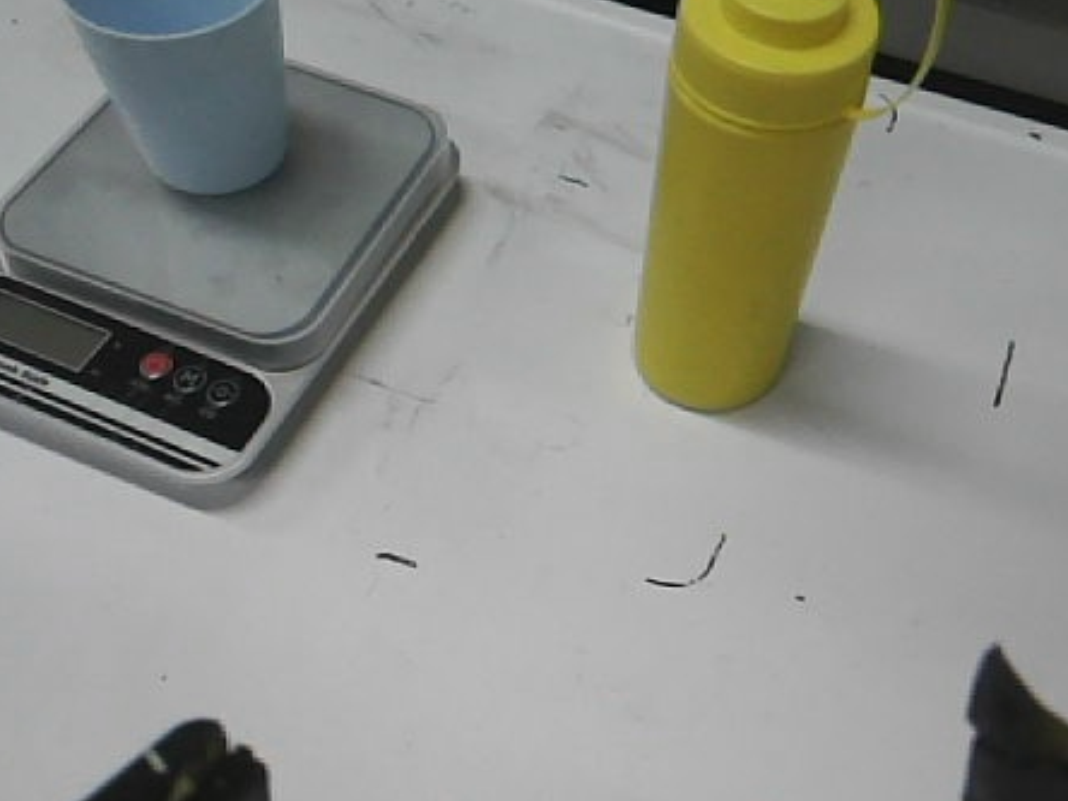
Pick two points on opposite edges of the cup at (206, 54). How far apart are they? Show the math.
Physical span ≈ 6.4 cm
Endpoints: (95, 65), (281, 48)
Span in pixels = √((281 − 95)² + (65 − 48)²) = 187 px
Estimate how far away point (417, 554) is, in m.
0.43
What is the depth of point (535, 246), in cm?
52.0
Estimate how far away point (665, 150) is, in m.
0.39
